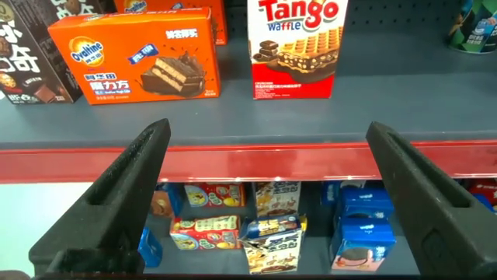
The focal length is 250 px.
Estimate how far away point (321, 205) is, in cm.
67.2
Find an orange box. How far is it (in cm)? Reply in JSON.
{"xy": [136, 56], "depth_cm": 29.3}
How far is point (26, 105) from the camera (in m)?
0.355
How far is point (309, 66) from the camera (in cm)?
28.9
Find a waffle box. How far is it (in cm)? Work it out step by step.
Position in the image: (294, 47)
Opposite edges: (249, 50), (339, 50)
Size in the image = 339 − 249 = 90 px
Physical size ≈ 9.9 cm
Distance from the camera = focal length × physical size ÷ size in the image = 250 × 9.9 ÷ 90 = 27.5 cm
